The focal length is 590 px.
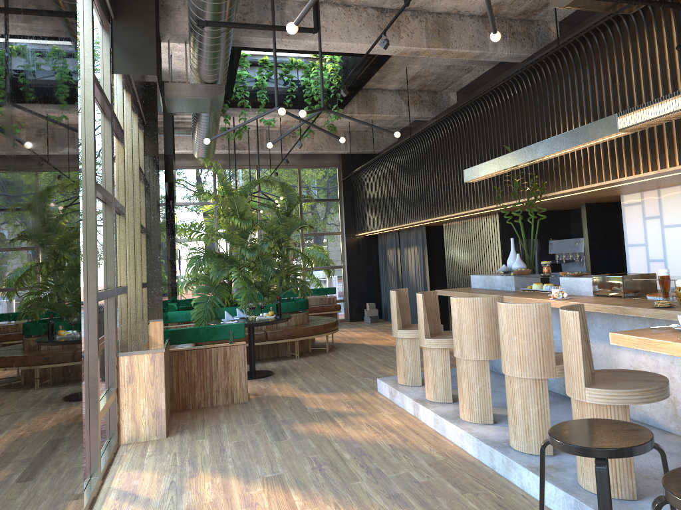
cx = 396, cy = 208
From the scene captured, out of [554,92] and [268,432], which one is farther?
[554,92]

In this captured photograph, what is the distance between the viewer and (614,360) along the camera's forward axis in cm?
462

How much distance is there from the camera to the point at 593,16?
255 inches

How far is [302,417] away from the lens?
18.4 feet

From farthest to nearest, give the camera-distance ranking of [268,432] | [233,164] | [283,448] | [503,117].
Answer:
[233,164]
[503,117]
[268,432]
[283,448]

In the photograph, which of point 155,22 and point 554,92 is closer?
point 155,22

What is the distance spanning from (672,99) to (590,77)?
183cm

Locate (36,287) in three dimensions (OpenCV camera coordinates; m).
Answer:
(-0.71, 0.16, 1.17)

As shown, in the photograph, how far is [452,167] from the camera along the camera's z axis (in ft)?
29.0

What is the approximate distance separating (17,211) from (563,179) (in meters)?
5.73

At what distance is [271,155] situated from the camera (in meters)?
13.9

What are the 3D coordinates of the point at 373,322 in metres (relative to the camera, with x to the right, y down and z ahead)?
(-0.53, 2.61, 13.43)

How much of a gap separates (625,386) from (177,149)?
11248mm

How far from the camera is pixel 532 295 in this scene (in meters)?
5.26

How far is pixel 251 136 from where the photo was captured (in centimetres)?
1299

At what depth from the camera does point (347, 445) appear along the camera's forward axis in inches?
185

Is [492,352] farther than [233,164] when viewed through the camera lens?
No

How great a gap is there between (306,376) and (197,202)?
6.98 metres

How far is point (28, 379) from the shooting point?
1.09 metres

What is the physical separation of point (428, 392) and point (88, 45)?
399 centimetres

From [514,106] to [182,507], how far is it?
211 inches

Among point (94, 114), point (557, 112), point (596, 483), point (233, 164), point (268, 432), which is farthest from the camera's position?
point (233, 164)

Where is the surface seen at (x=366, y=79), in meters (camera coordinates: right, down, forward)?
(-0.45, -1.85, 8.51)
